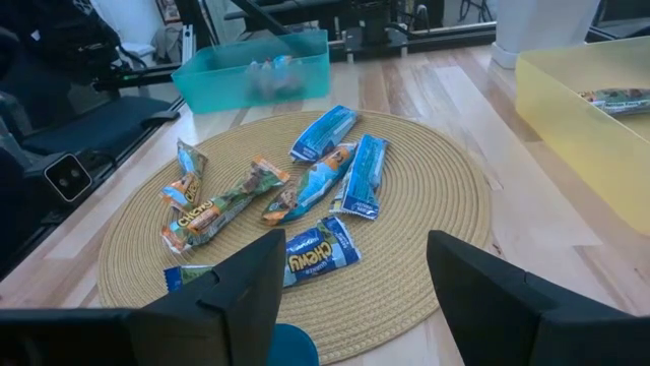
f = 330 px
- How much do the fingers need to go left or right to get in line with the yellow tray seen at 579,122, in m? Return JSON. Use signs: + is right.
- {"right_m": 0.214}
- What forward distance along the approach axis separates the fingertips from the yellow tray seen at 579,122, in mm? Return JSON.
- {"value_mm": 195}
